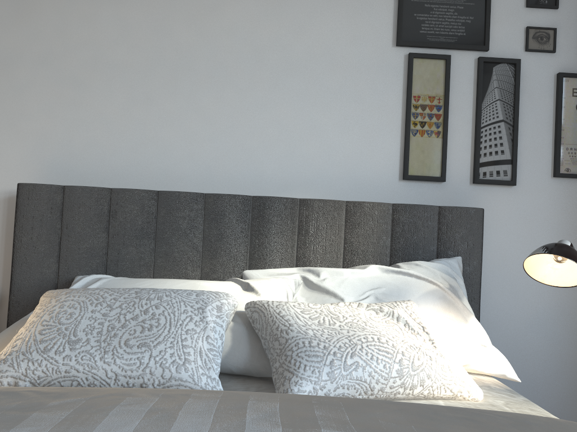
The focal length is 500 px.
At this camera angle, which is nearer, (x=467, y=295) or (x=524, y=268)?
(x=524, y=268)

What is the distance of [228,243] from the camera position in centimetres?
178

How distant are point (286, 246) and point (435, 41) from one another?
3.33 feet

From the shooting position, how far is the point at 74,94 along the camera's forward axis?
1956mm

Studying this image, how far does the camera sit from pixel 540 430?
900 millimetres

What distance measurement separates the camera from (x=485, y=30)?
6.48 ft

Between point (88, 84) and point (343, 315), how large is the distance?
140cm

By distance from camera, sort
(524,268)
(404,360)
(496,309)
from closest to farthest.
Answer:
(404,360) < (524,268) < (496,309)

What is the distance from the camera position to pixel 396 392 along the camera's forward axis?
1126 millimetres

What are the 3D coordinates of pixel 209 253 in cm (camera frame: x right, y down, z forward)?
(-28, 10, 178)

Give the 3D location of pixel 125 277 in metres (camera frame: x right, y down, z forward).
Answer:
(-0.55, 0.18, 1.69)

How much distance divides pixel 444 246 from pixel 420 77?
2.24 ft

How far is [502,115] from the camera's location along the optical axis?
1969 millimetres

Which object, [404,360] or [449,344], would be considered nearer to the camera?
[404,360]

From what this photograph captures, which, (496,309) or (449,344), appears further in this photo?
(496,309)

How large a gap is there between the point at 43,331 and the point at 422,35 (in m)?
1.70

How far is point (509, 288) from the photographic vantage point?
1954mm

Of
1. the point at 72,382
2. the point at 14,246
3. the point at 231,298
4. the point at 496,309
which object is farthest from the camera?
the point at 496,309

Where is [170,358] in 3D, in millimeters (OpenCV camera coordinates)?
(-251, 284, 1060)

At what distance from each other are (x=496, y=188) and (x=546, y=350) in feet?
2.17

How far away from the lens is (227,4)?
198 centimetres

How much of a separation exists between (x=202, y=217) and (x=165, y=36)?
765mm

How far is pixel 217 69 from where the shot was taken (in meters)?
1.97
